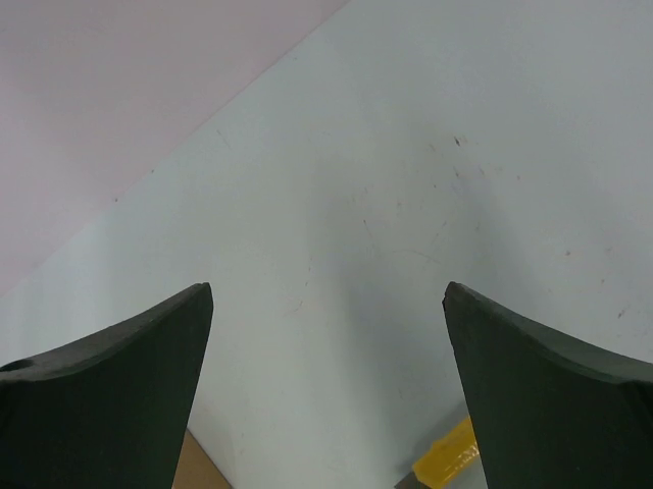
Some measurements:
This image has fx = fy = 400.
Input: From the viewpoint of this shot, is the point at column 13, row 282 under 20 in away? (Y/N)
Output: N
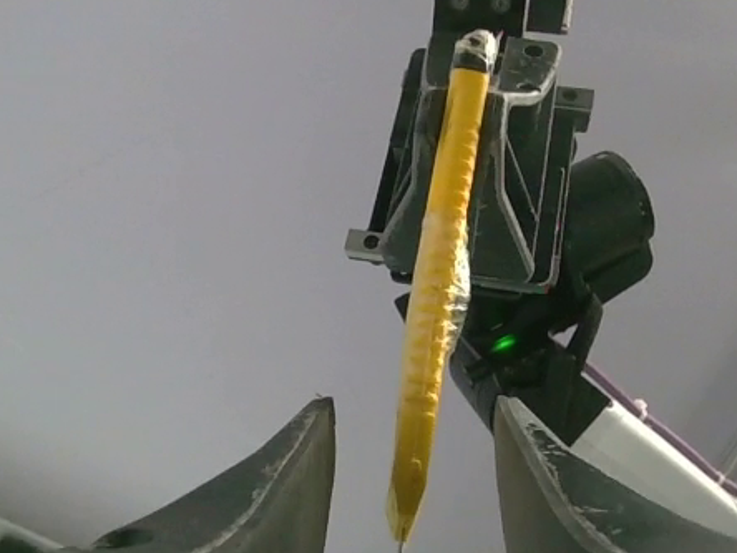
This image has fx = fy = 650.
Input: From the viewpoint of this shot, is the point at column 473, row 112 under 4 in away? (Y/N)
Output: N
